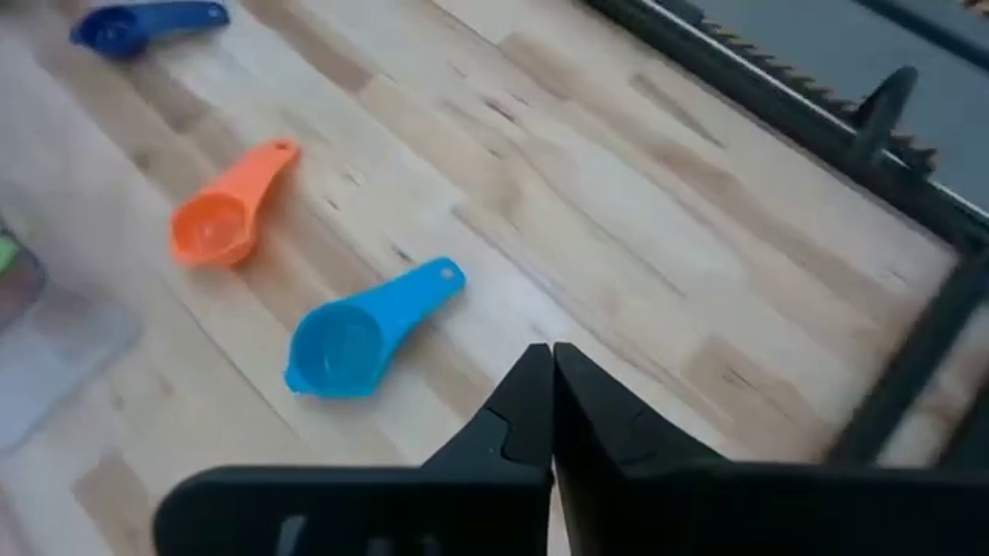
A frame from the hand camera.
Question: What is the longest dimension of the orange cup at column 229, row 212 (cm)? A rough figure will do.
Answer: 12cm.

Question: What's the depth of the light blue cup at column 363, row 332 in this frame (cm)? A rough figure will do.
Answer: 34cm.

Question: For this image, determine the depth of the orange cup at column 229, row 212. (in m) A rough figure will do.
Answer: 0.39m.

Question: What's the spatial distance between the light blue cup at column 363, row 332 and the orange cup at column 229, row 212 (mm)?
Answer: 160mm.

